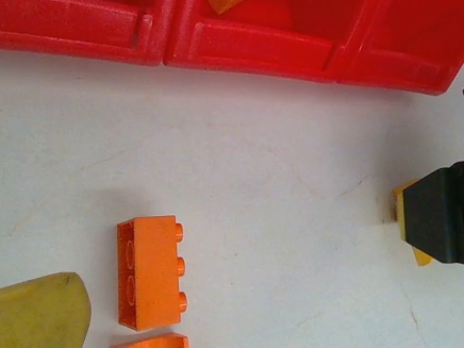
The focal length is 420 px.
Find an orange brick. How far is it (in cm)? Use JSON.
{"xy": [150, 271], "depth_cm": 18.3}
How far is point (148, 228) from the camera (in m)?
0.188
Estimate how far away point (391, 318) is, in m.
0.296
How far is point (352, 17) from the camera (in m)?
0.261
